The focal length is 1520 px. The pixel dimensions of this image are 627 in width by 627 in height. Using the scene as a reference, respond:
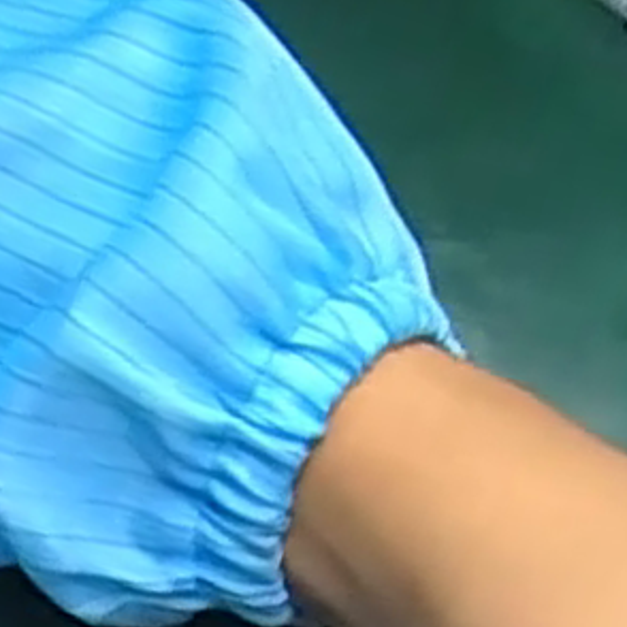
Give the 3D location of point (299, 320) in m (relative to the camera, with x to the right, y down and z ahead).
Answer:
(-0.002, 0.001, 0.202)

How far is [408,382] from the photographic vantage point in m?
0.204

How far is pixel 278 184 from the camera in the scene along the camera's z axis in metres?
0.210

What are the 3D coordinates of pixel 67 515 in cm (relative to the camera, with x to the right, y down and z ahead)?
(-3.4, 2.8, 21.1)

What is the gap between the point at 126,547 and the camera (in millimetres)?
214

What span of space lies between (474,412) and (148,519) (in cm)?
4.8

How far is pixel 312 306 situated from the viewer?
0.205 m

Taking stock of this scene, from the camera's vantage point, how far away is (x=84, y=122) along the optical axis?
0.231 metres

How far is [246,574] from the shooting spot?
21.2 centimetres

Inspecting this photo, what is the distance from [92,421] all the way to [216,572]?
2.8 cm

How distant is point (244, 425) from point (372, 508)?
0.021 meters

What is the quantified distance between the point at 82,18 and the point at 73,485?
3.07 inches

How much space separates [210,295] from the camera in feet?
0.657

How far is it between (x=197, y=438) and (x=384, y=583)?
0.104ft

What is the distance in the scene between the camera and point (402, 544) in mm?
188

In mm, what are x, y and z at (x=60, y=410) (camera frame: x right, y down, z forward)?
(-33, 13, 206)

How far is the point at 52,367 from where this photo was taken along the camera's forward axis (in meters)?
0.204

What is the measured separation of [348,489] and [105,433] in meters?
0.035
